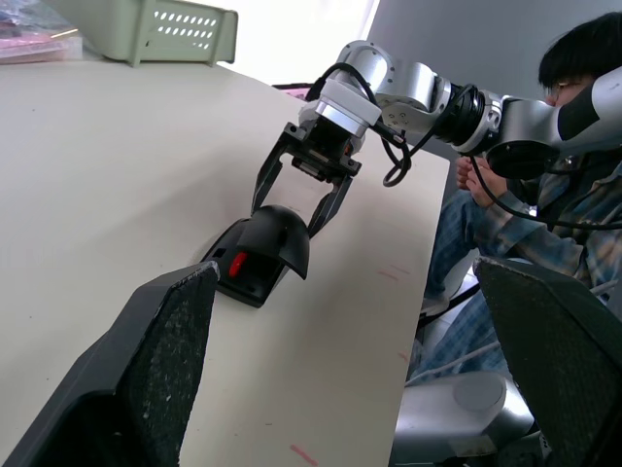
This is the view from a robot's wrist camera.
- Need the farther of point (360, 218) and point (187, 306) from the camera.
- Farther: point (360, 218)
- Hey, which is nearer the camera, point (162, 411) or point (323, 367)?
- It's point (162, 411).
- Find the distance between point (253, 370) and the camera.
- 22.7 cm or so.
